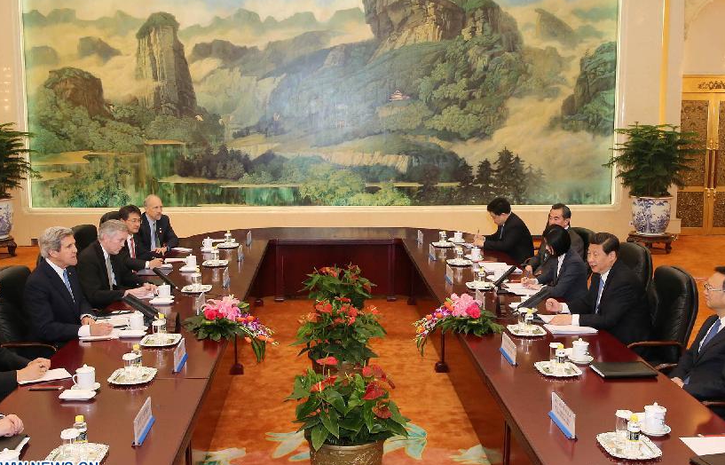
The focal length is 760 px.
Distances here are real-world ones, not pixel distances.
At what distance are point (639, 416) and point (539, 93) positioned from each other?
27.2 feet

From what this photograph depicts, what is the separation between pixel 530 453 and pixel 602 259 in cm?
196

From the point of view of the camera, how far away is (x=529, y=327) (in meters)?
3.78

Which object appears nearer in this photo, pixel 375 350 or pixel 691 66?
pixel 375 350

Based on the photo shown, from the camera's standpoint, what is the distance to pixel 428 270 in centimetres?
571

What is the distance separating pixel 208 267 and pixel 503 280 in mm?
2247

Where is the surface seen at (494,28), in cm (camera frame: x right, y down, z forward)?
(178, -274, 1022)

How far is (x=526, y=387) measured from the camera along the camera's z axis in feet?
10.0

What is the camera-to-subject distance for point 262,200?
10.4 m

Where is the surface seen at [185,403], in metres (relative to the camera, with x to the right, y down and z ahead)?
(-0.67, 0.65, 2.88)

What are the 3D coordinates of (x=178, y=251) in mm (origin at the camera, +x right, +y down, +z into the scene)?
(-1547, 161, 6382)

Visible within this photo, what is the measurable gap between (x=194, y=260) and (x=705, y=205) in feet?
28.7

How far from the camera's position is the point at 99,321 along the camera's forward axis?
4.01m

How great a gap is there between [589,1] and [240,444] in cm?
835

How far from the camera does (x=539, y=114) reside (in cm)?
1037

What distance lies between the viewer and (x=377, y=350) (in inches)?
230

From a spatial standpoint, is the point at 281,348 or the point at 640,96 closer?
the point at 281,348

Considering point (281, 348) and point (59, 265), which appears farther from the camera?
point (281, 348)

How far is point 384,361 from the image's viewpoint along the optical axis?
219 inches

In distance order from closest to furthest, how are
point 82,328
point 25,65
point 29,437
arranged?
1. point 29,437
2. point 82,328
3. point 25,65

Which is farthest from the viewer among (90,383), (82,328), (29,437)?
(82,328)

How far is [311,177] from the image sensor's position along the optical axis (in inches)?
408

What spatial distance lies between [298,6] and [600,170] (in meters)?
4.70
